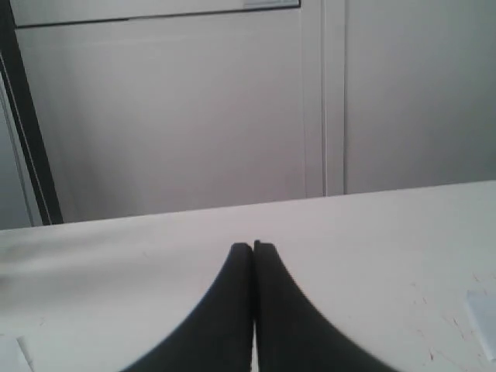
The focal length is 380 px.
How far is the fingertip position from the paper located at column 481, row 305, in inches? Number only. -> 16.6
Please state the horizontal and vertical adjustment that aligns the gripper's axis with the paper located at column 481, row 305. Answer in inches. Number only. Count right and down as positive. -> [10.2, 8.8]
